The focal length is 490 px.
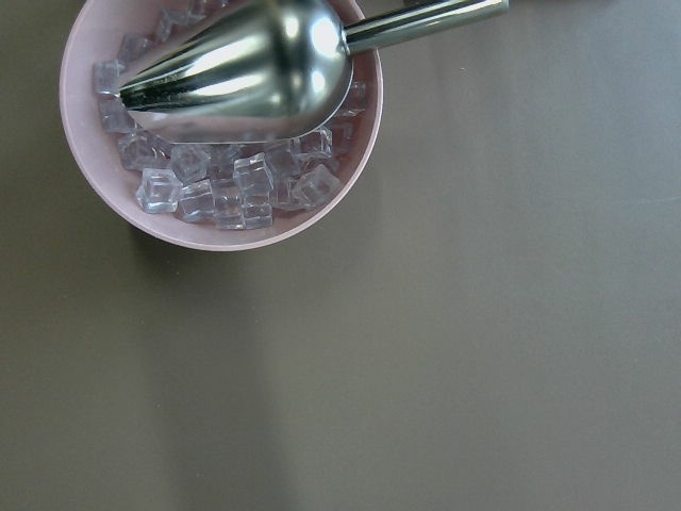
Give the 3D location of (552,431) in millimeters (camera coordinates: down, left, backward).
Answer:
(148, -176, -410)

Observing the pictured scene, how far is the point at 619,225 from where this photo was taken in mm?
411

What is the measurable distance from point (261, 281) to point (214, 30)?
189mm

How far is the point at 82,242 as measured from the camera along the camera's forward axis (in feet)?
1.296

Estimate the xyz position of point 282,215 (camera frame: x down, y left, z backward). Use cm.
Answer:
(-2.7, 4.2, -35.1)

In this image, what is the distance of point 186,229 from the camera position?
33.7 centimetres

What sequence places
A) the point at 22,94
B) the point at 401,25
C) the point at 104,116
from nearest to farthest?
the point at 401,25
the point at 104,116
the point at 22,94

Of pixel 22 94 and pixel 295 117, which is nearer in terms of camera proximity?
pixel 295 117

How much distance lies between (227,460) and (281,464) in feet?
0.145

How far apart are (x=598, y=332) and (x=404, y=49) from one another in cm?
28.5

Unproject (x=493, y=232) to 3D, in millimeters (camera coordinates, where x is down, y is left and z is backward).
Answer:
(-18, -125, -407)

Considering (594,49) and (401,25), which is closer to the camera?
(401,25)

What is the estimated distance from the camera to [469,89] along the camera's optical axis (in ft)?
1.333

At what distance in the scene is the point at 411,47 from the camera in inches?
15.93

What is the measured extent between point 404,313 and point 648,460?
242 mm

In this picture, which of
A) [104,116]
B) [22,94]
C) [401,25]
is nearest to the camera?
[401,25]

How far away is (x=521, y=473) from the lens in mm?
409

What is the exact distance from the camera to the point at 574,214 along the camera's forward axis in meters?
0.410

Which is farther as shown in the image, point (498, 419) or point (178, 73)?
point (498, 419)

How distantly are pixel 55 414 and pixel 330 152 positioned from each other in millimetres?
303

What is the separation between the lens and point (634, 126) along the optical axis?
0.411 m

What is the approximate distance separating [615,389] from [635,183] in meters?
0.173

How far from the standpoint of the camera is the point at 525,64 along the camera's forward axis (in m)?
0.408
